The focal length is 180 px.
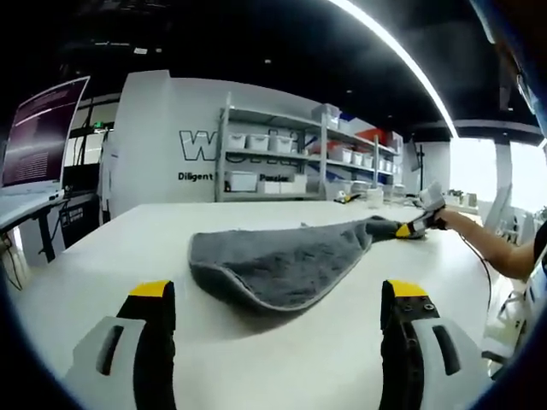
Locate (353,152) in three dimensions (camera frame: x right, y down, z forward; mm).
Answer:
(1431, -983, 3099)

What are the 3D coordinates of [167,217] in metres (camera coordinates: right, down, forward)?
(-0.420, 0.048, 0.608)

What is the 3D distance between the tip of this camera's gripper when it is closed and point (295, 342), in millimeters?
86

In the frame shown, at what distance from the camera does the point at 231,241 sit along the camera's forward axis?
0.40 metres

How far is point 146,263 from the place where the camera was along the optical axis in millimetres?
252

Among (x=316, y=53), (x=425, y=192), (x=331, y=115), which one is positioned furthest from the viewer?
(x=331, y=115)

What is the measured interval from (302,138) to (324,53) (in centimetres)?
168.3

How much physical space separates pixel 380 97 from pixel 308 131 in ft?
5.74

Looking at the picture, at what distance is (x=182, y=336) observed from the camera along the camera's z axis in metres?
0.13

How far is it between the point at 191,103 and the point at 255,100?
3.536 ft

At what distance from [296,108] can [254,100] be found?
846 millimetres

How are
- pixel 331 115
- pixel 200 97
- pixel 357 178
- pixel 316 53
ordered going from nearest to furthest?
pixel 316 53 → pixel 200 97 → pixel 331 115 → pixel 357 178

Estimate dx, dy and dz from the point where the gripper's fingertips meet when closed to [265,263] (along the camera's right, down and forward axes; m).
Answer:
(-0.017, 0.045, 0.161)

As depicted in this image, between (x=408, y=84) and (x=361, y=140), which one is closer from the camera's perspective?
(x=408, y=84)

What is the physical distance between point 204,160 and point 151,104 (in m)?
1.30

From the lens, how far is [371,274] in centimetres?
26.9

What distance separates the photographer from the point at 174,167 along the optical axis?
232.8 centimetres

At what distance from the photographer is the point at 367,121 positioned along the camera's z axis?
4.05 metres

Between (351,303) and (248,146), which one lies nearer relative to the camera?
(351,303)

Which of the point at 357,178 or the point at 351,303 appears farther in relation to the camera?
the point at 357,178

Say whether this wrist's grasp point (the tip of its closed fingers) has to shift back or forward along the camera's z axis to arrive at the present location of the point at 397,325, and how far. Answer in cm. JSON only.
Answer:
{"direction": "back", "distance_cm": 6.9}

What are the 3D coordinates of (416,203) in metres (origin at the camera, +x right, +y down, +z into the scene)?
(1.337, -0.011, 1.364)

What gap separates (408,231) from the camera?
1.397 ft

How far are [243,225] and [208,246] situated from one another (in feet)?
0.76

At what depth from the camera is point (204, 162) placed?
8.323 ft

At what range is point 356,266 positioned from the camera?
30.2 centimetres

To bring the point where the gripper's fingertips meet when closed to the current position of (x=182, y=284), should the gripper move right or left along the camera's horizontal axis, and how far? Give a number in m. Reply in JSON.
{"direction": "left", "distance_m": 0.133}
